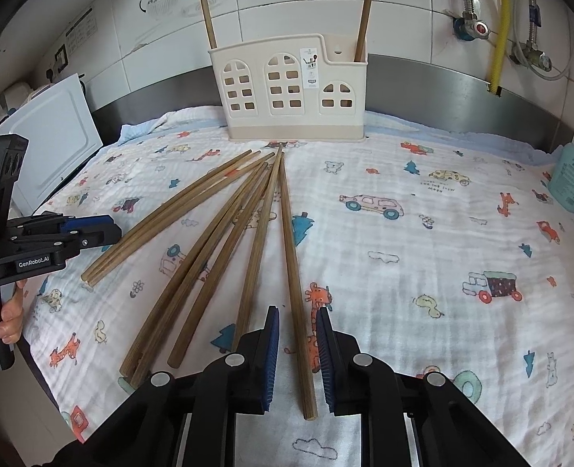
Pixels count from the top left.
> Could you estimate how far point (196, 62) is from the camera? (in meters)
0.387 m
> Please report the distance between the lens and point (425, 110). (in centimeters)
33.0 cm
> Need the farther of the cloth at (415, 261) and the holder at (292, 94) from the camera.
The holder
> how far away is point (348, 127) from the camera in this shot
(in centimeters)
28.2 cm
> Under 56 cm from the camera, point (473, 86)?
Yes
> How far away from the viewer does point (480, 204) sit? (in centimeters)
18.8 cm
